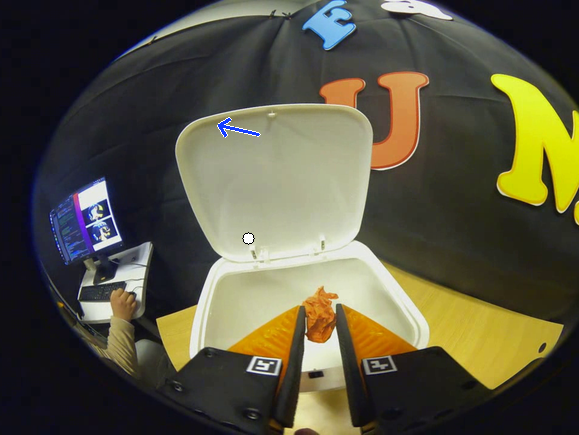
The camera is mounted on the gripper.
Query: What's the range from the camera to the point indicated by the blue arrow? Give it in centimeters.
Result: ~15.5 centimeters
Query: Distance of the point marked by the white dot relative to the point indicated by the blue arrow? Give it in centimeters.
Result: ~15.7 centimeters
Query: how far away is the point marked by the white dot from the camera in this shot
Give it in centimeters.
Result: ~24.4 centimeters
